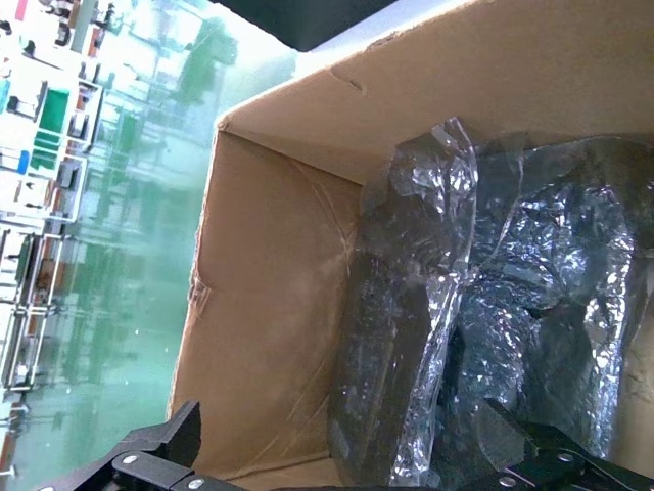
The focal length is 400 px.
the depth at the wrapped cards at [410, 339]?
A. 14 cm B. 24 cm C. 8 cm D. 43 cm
B
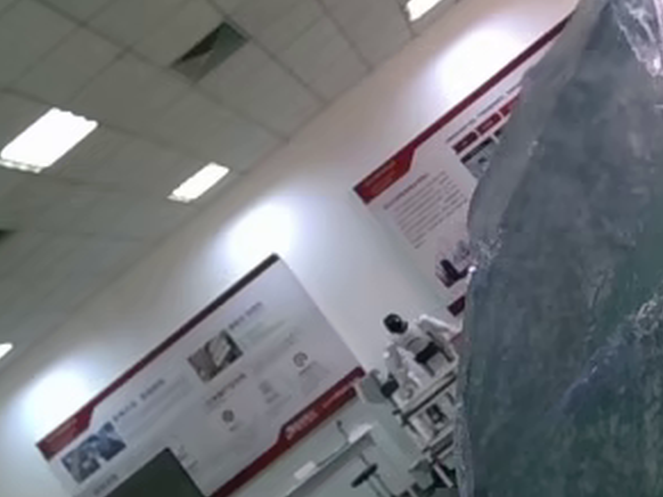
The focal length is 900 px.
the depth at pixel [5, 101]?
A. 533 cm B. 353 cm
A
